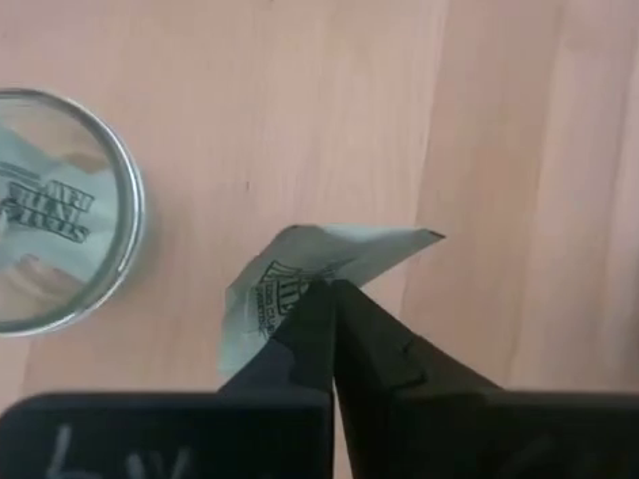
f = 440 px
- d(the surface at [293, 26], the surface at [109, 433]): 0.18 metres
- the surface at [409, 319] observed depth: 0.18 metres
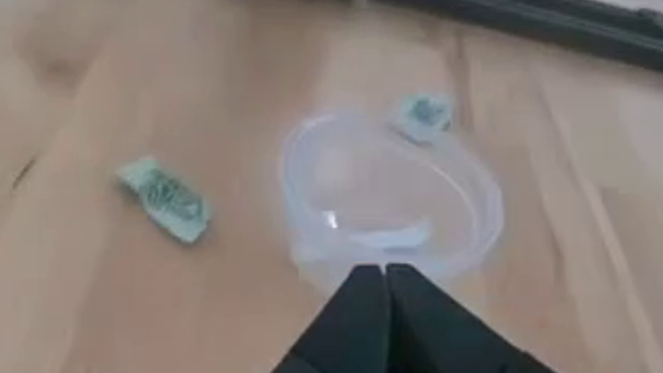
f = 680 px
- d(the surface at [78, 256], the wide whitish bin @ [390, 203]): 0.16 metres
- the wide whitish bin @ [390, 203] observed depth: 0.37 metres
